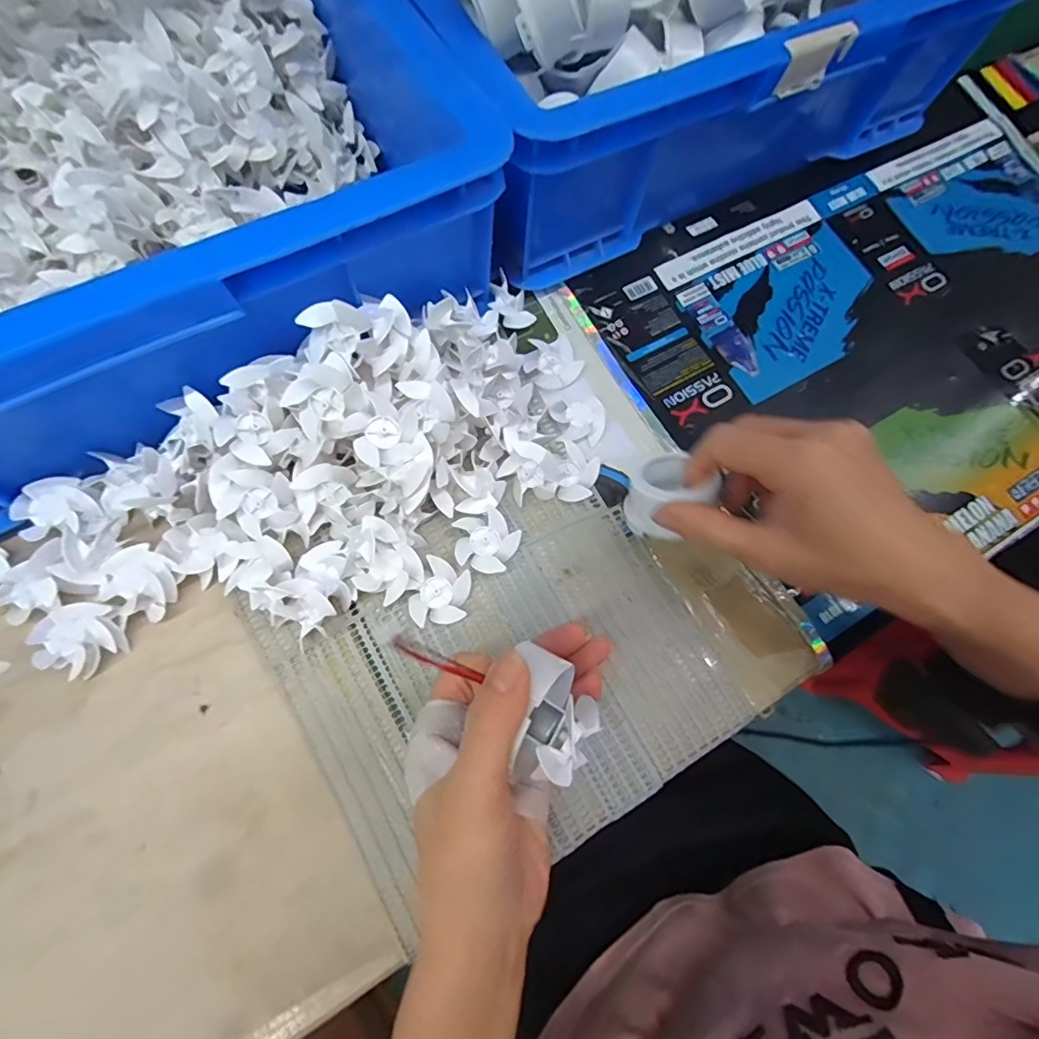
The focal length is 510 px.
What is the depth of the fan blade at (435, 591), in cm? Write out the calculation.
Endpoints: (439, 557), (439, 624)
Actual span ~ 3.9 cm
Span in the image = 624 - 557 = 67 px
Depth = focal length * actual span / span in the image = 510 * 3.9 / 67 = 29.7 cm
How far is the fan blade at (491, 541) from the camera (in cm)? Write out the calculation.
Endpoints: (456, 541), (521, 541)
Actual span ~ 3.9 cm
Span in the image = 521 - 456 = 65 px
Depth = focal length * actual span / span in the image = 510 * 3.9 / 65 = 30.6 cm
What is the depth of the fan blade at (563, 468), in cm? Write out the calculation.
Endpoints: (537, 468), (600, 468)
Actual span ~ 4.0 cm
Span in the image = 600 - 537 = 63 px
Depth = focal length * actual span / span in the image = 510 * 4.0 / 63 = 32.4 cm
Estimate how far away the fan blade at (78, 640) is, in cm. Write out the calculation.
Endpoints: (27, 641), (128, 641)
Actual span ~ 5.4 cm
Span in the image = 128 - 27 = 101 px
Depth = focal length * actual span / span in the image = 510 * 5.4 / 101 = 27.3 cm
